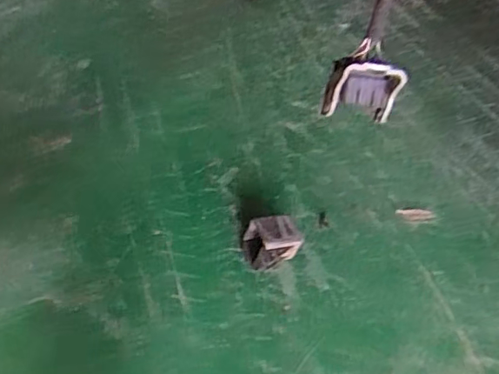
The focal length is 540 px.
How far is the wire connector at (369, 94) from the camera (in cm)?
38.3
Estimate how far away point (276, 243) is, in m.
0.533
